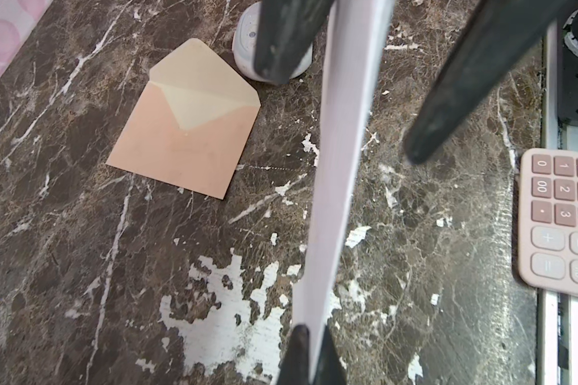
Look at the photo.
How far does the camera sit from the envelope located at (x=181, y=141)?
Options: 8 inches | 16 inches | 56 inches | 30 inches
16 inches
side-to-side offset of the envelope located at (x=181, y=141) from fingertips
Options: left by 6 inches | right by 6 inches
left by 6 inches
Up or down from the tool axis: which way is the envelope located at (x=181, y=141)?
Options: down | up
down
